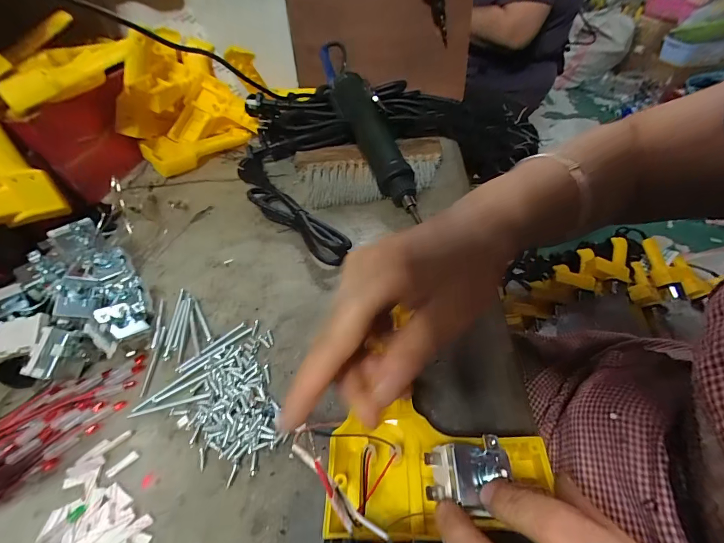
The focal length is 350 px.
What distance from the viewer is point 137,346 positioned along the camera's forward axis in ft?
0.935

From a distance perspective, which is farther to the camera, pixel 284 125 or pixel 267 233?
pixel 284 125

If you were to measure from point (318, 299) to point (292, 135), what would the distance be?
0.280 m

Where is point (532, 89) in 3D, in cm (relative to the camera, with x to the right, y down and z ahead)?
(54.6, -58.3, 110.9)

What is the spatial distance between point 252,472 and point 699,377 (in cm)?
27.4

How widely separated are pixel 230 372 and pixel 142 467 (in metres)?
0.077

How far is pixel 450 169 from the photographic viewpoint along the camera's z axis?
44.5 centimetres

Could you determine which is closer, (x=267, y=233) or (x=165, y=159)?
(x=267, y=233)

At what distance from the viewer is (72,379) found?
0.902 ft

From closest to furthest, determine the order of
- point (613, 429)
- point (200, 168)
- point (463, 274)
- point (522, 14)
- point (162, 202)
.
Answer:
1. point (463, 274)
2. point (613, 429)
3. point (162, 202)
4. point (200, 168)
5. point (522, 14)

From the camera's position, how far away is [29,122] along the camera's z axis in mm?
390

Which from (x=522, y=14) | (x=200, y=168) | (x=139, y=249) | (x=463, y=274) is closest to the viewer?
(x=463, y=274)

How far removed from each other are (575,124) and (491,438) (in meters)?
2.670

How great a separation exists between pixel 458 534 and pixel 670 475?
0.647 ft

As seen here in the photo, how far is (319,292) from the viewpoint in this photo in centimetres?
32.1

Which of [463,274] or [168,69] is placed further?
[168,69]

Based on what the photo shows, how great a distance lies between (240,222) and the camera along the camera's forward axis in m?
0.410

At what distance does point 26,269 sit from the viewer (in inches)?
12.55

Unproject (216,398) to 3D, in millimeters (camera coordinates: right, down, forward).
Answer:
(-106, 92, 252)

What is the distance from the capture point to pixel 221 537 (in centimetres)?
19.7

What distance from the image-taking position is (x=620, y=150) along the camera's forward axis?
26.2 cm

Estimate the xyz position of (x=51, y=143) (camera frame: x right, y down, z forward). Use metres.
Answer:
(-0.368, -0.152, 0.411)

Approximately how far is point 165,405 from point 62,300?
130 millimetres
